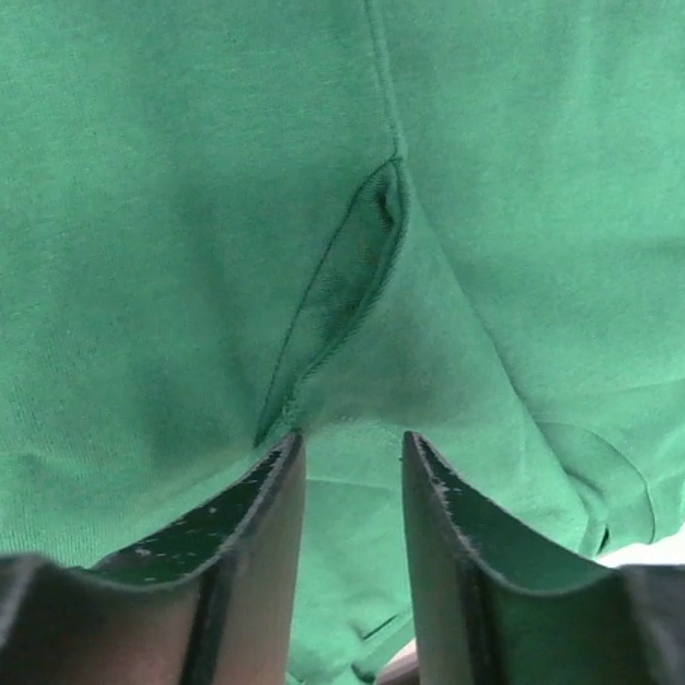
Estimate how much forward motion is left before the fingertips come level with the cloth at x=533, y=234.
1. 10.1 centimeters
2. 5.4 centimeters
2.
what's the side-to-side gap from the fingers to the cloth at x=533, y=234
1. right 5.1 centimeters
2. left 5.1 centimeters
1.
